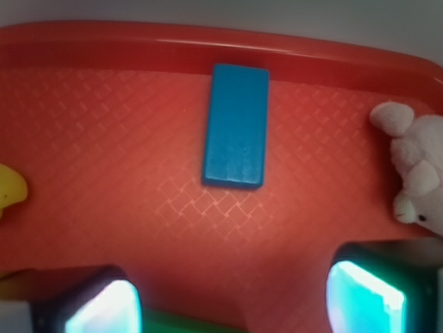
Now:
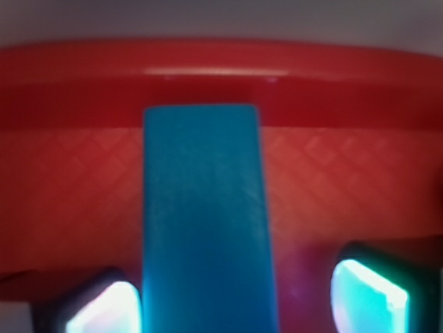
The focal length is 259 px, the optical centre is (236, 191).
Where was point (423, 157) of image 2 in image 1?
[354, 106]
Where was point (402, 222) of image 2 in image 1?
[339, 137]
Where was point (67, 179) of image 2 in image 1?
[171, 102]
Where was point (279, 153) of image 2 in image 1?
[277, 98]
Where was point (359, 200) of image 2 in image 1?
[317, 124]
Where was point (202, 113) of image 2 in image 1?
[242, 73]
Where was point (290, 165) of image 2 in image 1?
[282, 104]
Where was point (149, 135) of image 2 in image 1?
[217, 81]
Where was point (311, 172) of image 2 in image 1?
[293, 109]
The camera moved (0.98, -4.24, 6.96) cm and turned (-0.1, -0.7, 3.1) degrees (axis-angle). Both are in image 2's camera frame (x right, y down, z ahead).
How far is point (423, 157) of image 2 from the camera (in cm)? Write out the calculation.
In image 1: (354, 106)
Lens distortion: too large to triangulate
Depth by eye: about 7.7 cm
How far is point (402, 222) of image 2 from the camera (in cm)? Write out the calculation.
In image 1: (339, 137)
Lens distortion: too large to triangulate
Depth by eye: about 7.2 cm
